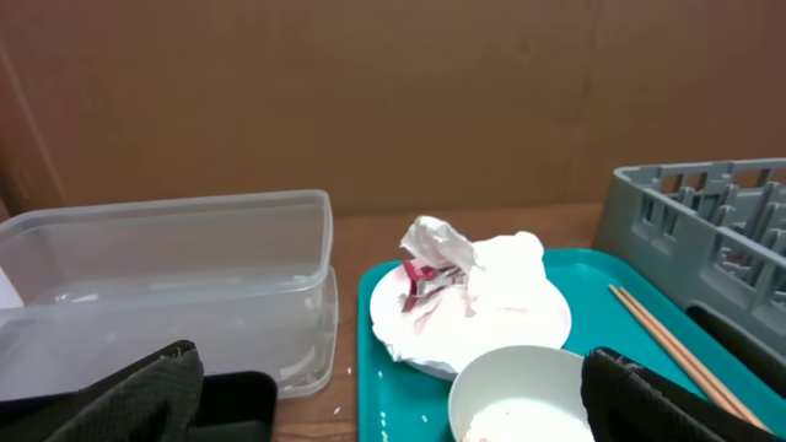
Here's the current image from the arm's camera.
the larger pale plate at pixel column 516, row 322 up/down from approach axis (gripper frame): down by 18 cm
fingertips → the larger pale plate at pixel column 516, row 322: 31 cm
